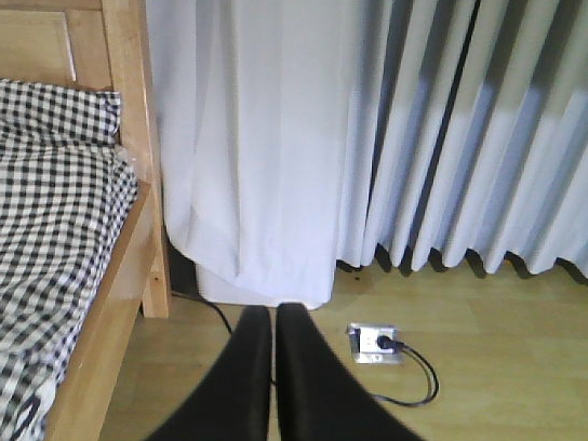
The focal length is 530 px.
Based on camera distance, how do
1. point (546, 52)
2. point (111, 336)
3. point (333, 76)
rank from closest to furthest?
point (111, 336)
point (333, 76)
point (546, 52)

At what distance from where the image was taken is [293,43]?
105.1 cm

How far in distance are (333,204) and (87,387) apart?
2.164 feet

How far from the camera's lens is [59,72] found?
0.978 meters

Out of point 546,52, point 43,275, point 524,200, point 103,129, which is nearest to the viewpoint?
point 43,275

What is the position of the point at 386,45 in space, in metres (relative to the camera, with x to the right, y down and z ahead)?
(0.201, -0.380, 1.168)

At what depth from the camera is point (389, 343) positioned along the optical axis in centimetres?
130.8

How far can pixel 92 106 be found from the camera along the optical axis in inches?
38.55

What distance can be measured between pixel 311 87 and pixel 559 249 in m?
0.877

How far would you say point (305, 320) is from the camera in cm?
10.6

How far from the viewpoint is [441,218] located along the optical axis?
4.856 feet

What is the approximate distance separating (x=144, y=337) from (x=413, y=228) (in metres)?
0.763

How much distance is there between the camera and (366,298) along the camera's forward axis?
4.812ft

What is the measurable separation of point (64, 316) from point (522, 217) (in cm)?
122.6

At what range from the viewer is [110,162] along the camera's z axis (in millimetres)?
935

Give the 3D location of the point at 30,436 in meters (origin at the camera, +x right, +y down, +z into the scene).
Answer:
(-0.275, 0.226, 0.559)

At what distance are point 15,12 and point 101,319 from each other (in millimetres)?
558

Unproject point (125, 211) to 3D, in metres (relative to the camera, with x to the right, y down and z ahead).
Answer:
(-0.306, -0.017, 0.964)

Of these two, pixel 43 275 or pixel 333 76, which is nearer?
pixel 43 275

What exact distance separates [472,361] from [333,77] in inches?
29.81

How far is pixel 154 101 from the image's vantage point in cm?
104.6

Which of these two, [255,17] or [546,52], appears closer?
[255,17]

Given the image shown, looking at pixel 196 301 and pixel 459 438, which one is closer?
pixel 459 438
